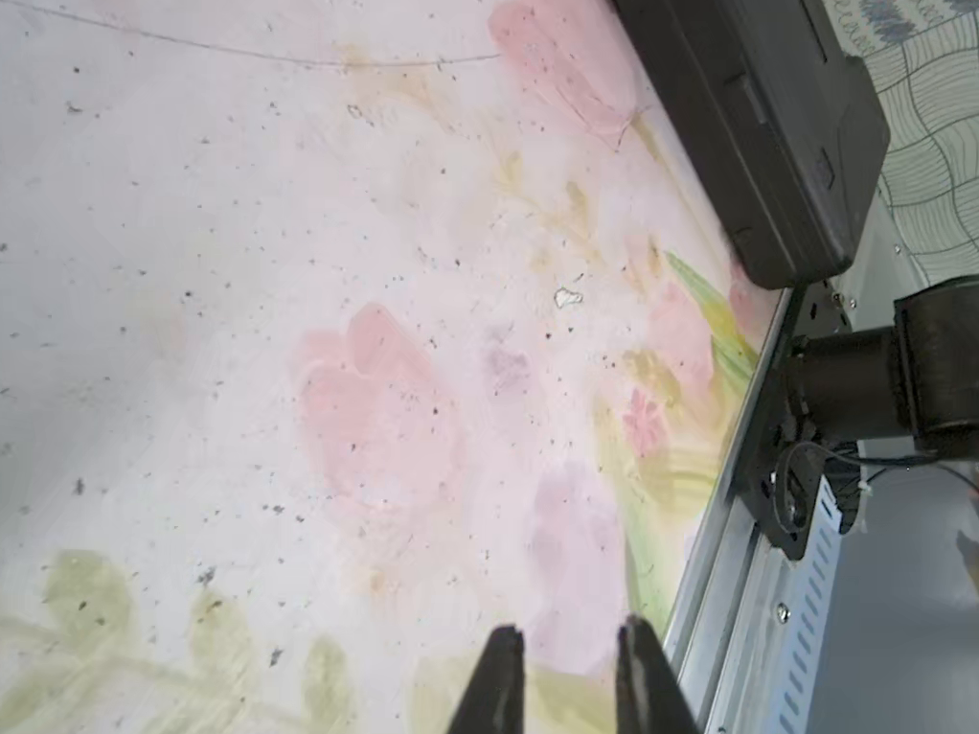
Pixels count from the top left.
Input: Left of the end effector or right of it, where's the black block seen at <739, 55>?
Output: right
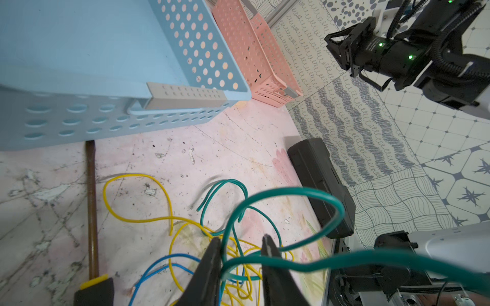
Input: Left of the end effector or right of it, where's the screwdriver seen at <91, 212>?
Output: left
